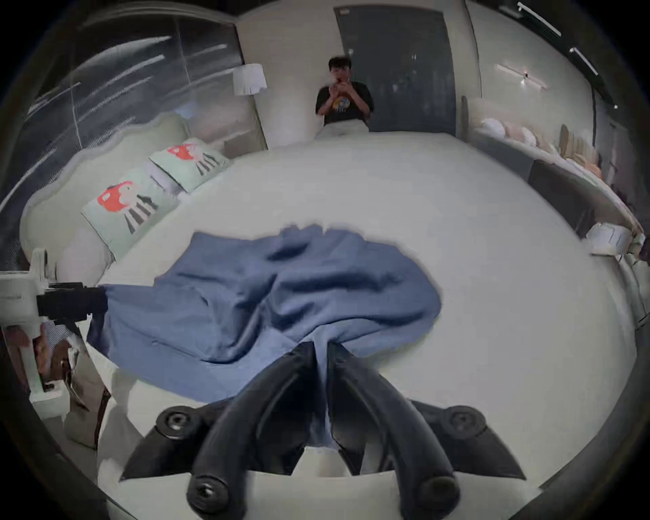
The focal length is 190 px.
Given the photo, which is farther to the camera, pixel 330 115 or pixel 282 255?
pixel 330 115

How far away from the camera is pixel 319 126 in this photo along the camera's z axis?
221.7cm

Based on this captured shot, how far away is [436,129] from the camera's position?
2002 mm

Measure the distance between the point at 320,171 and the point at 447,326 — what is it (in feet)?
1.809

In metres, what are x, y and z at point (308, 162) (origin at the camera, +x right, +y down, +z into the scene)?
(-0.062, -0.379, 0.678)

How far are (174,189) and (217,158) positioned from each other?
1.079ft

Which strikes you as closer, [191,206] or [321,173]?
[321,173]

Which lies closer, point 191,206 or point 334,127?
point 191,206

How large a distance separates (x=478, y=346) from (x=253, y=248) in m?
0.320

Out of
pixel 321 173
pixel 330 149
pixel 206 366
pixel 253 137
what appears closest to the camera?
pixel 206 366

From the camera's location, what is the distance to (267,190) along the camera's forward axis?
20.83 inches

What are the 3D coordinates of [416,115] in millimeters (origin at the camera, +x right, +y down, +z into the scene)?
(1242, -1985, 1942)

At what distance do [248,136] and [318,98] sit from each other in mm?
1179

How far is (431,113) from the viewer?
1.858 meters

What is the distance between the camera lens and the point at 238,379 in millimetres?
147

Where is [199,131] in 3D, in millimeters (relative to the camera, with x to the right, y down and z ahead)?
(-1207, -1248, 1310)

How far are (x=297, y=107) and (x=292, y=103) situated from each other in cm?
10.2

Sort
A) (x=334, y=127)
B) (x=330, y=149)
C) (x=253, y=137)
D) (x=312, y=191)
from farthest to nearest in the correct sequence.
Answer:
(x=253, y=137) → (x=334, y=127) → (x=330, y=149) → (x=312, y=191)

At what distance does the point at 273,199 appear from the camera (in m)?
0.473

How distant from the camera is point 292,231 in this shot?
332mm

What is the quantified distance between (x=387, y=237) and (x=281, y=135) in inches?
111.17

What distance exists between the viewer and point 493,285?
0.614ft

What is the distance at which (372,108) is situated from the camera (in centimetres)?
132.0
